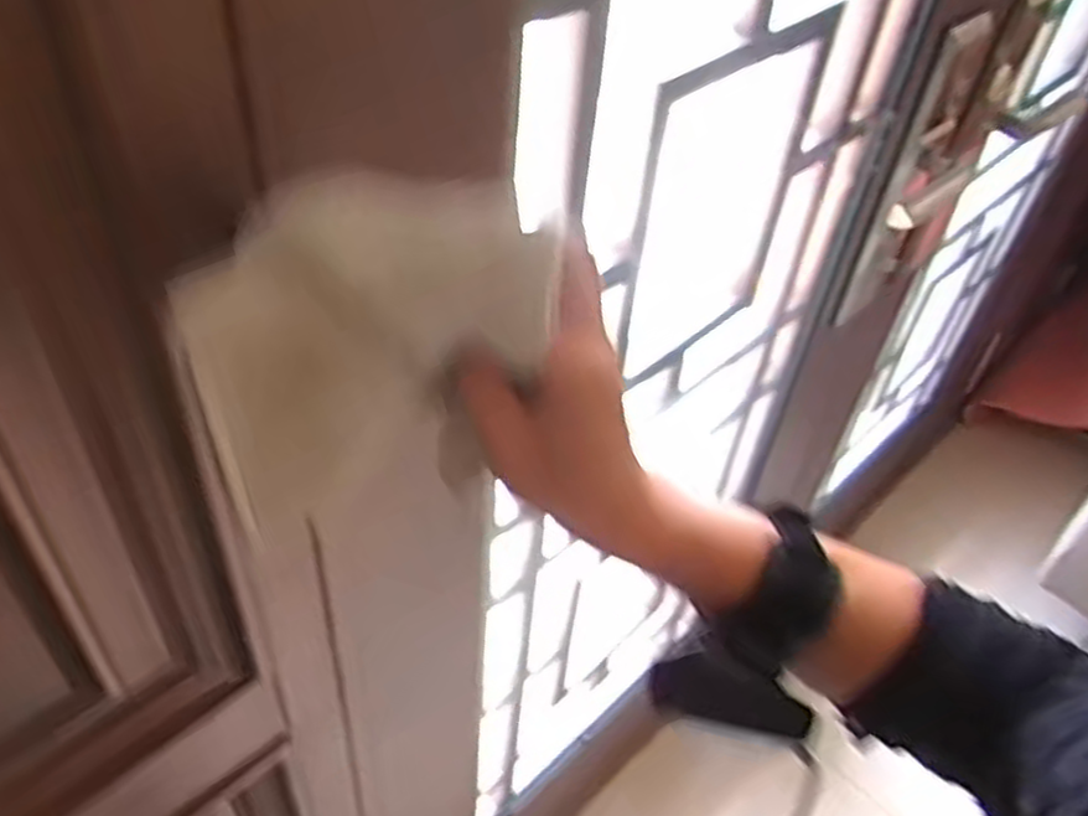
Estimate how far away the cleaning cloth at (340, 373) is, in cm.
30.5
